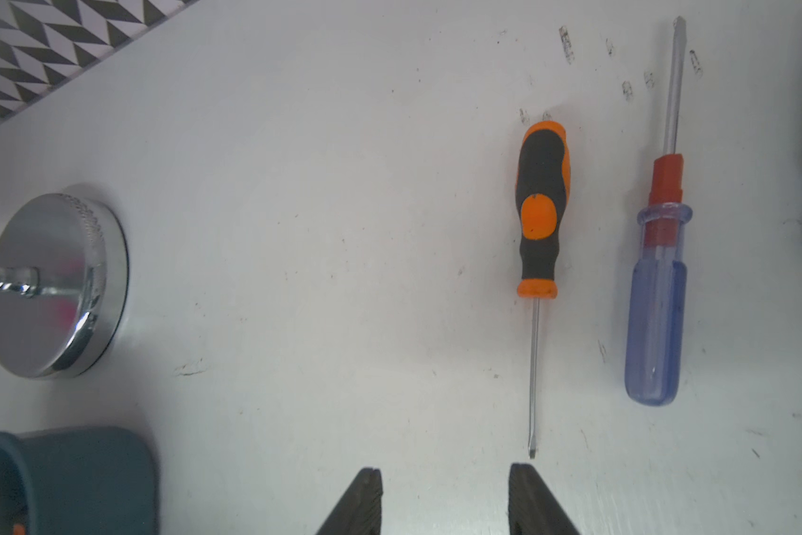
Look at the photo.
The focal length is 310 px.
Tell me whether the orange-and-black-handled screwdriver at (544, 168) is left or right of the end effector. right
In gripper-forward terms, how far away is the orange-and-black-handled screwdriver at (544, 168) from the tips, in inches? about 3.8in
